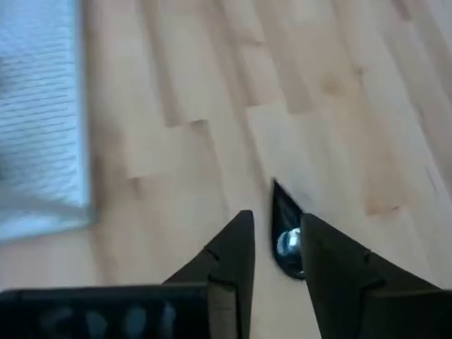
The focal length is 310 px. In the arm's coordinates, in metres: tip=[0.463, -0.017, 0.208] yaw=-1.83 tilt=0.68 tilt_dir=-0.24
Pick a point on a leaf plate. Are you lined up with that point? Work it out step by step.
Leaf plate: at (285, 242)
Where the gripper would land if it went straight down: (267, 257)
Gap right in the image ~ 0.018 m
Gap up in the image ~ 0.013 m
Image right, in the arm's axes = (cos(yaw), sin(yaw)) = (cos(-1.83), sin(-1.83)) = (-0.256, -0.967)
Image up, in the arm's axes = (-sin(yaw), cos(yaw)) = (0.967, -0.256)
Move = gap right * image right + gap up * image up = 0.018 * (-0.256, -0.967) + 0.013 * (0.967, -0.256) = (0.008, -0.021) m
Goal = tip + move = (0.463, -0.017) + (0.008, -0.021) = (0.471, -0.038) m
Distance to move = sqrt(0.008**2 + (-0.021)**2) = 0.022 m
Lined up (within 0.02 m)? 0.022 >= 0.02, so no
